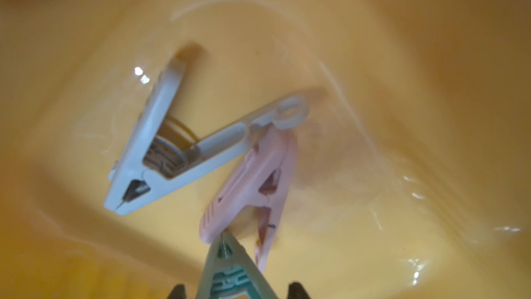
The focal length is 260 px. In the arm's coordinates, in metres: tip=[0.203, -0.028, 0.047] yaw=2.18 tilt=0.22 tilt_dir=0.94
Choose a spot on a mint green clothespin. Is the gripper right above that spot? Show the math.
Mint green clothespin: at (232, 278)
Going straight down, the gripper lands at: (238, 283)
Offset right in the picture: about -0.002 m
Offset up in the picture: about 0.003 m
Picture right, in the arm's axes = (cos(yaw), sin(yaw)) = (cos(2.18), sin(2.18)) = (-0.572, 0.820)
Picture up, in the arm's axes = (-sin(yaw), cos(yaw)) = (-0.820, -0.572)
Move = offset right * picture right + offset up * picture up = -0.002 * (-0.572, 0.820) + 0.003 * (-0.820, -0.572) = (-0.001, -0.003) m
New position = tip + move = (0.203, -0.028) + (-0.001, -0.003) = (0.202, -0.031) m
Distance to move = sqrt((-0.001)^2 + (-0.003)^2) = 0.003 m
Lined up (within 0.02 m)? 0.003 < 0.02, so yes
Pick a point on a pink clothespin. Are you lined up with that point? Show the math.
Pink clothespin: at (257, 185)
Going straight down, the gripper lands at: (238, 283)
Offset right in the picture: about 0.009 m
Offset up in the picture: about 0.027 m
Picture right, in the arm's axes = (cos(yaw), sin(yaw)) = (cos(2.18), sin(2.18)) = (-0.572, 0.820)
Picture up, in the arm's axes = (-sin(yaw), cos(yaw)) = (-0.820, -0.572)
Move = offset right * picture right + offset up * picture up = 0.009 * (-0.572, 0.820) + 0.027 * (-0.820, -0.572) = (-0.027, -0.008) m
New position = tip + move = (0.203, -0.028) + (-0.027, -0.008) = (0.176, -0.036) m
Distance to move = sqrt((-0.027)^2 + (-0.008)^2) = 0.028 m
Lined up (within 0.02 m)? 0.028 >= 0.02, so no
